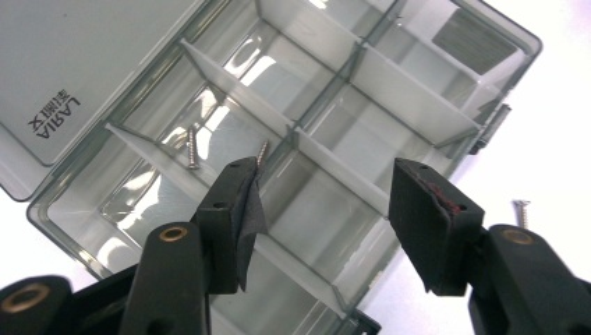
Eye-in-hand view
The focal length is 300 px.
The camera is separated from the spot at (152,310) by 0.05 m.
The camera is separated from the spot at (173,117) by 0.17 m.
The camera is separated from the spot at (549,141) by 0.17 m.
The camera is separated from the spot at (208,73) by 0.15 m.
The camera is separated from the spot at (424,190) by 0.08 m.
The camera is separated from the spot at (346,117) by 0.17 m.
